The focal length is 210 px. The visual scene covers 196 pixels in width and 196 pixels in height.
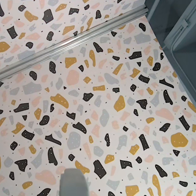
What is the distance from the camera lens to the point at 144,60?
0.914 meters

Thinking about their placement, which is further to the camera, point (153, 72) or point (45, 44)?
point (153, 72)

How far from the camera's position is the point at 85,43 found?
88.2 cm

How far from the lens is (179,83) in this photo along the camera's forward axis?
921mm

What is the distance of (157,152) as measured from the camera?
0.831 m

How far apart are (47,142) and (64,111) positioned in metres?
0.125

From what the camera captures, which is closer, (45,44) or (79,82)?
(45,44)

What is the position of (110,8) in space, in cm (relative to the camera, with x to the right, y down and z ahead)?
(4.1, -32.3, 83.2)

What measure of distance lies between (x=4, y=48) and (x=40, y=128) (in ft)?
0.961

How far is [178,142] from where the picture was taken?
85.7cm

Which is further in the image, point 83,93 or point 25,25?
point 83,93

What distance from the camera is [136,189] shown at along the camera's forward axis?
0.776m

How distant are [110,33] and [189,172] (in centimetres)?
58.1

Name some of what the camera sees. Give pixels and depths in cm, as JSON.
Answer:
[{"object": "case", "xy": [73, 189], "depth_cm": 7.5}]

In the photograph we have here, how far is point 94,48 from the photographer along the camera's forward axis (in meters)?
0.885

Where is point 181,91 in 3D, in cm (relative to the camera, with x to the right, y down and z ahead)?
(32.9, -2.5, 91.5)

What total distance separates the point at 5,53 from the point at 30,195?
46.1 cm

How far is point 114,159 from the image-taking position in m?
0.792
